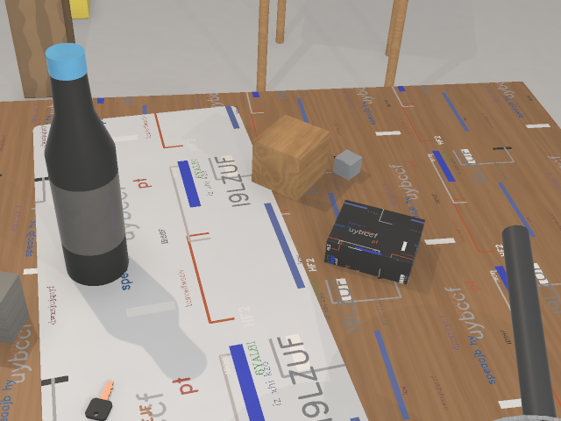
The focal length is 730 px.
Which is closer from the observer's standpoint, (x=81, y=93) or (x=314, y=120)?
(x=81, y=93)

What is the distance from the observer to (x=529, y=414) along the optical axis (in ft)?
1.641

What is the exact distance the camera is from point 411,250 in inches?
28.02

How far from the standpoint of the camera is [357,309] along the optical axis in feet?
2.263

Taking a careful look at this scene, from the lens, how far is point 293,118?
32.75 inches

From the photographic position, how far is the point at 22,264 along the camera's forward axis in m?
0.713

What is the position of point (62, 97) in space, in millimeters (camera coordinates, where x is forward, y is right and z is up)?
(579, -173, 90)

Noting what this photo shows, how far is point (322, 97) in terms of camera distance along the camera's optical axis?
981mm

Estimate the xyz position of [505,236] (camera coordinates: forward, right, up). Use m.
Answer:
(0.600, 0.185, -0.021)

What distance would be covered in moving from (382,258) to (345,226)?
0.172 ft

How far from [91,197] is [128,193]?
176 millimetres

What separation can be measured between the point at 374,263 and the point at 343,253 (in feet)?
0.107

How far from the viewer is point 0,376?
611 millimetres

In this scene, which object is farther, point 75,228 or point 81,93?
point 75,228

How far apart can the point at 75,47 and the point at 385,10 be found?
2.350m

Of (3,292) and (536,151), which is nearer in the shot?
(3,292)

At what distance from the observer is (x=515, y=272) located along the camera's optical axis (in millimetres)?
572
